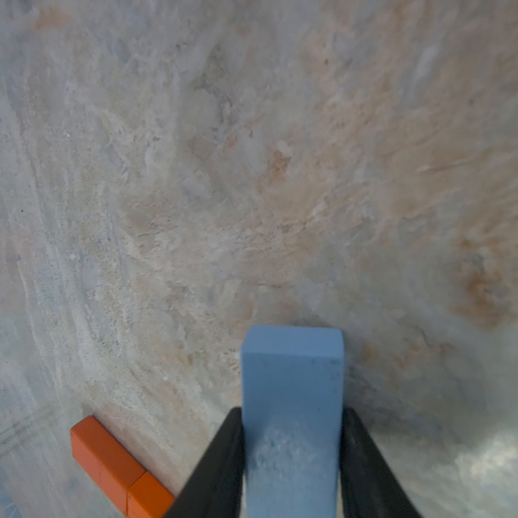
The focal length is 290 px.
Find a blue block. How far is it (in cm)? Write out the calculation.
Position in the image: (291, 358)
Edges: (243, 421), (340, 421)
Size in the image = 340 − 243 = 97 px
Real size ≈ 2.7 cm
Depth = focal length × real size ÷ size in the image = 290 × 2.7 ÷ 97 = 8.1 cm
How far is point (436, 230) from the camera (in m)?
0.07
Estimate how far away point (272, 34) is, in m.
0.08
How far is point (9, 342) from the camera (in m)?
0.27
